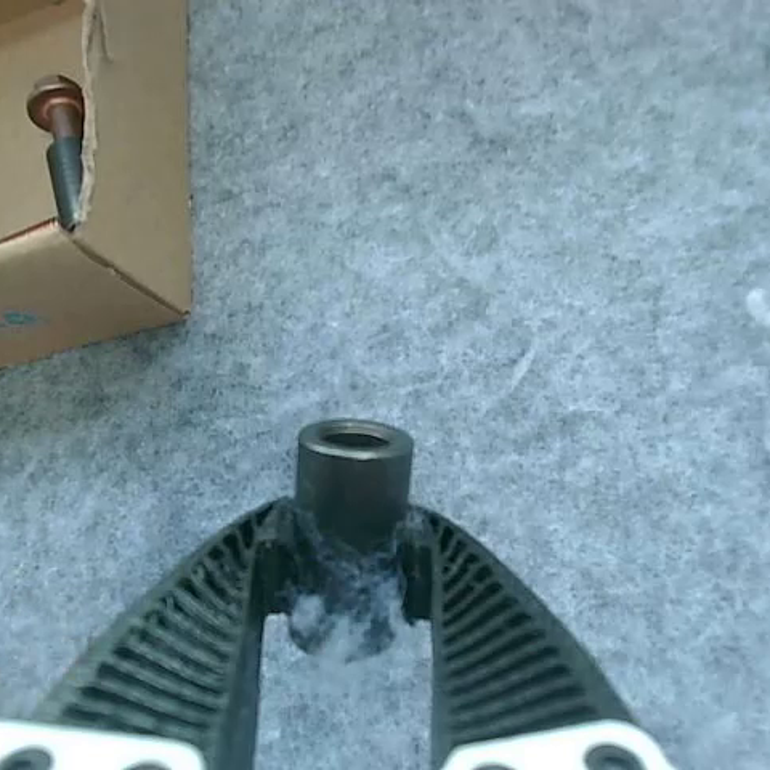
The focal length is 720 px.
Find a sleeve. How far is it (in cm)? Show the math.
Pixel: (356, 472)
Opposite edges: (347, 543), (358, 420)
Apparent size = sqrt((358 - 347)**2 + (543 - 420)**2) = 123 px
Real size ~ 2.0 cm
Depth = focal length * real size / apparent size = 720 * 2.0 / 123 = 11.7 cm
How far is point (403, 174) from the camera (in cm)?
20.1
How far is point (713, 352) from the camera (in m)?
0.16
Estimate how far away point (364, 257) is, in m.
0.20
